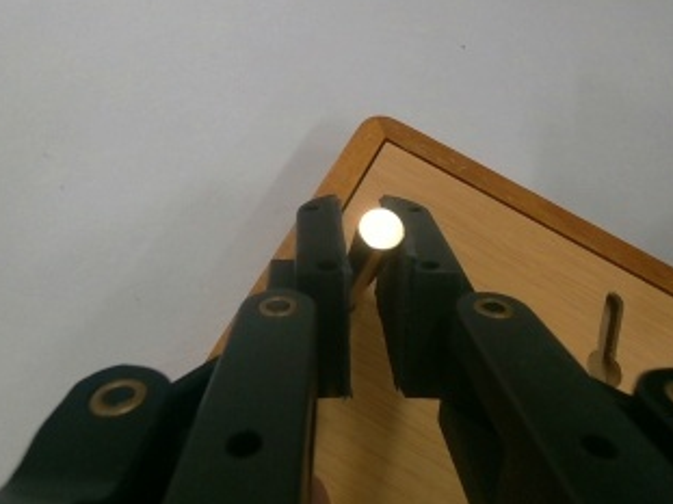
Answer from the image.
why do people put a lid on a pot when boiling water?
The lid traps heat and steam, so the water boils faster and uses less energy.

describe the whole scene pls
A dark gripper with two jaws reaches over a wooden board with a darker raised border, and a thin rod with a bright, pale round end sits between the jaws. The board has a keyhole-shaped slot or fitting on the right side. It all sits on a plain, pale grey-white surface.

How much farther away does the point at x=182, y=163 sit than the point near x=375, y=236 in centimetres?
Measured from the camera, the point at x=182, y=163 sits behind the point near x=375, y=236 by 4.7 cm.

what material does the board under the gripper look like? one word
Wood

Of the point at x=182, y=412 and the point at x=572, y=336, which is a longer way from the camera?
Between the point at x=182, y=412 and the point at x=572, y=336, the one lying at greater depth is the point at x=572, y=336.

